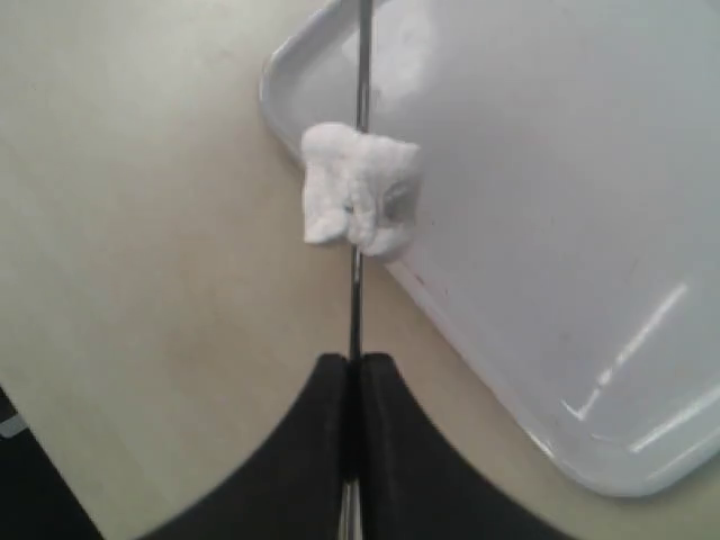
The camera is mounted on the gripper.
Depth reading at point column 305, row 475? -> around 0.072 m
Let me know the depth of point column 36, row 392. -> around 0.313 m
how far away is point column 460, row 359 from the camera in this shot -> around 0.251 m
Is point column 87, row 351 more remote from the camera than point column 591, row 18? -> yes
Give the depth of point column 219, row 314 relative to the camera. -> around 0.286 m
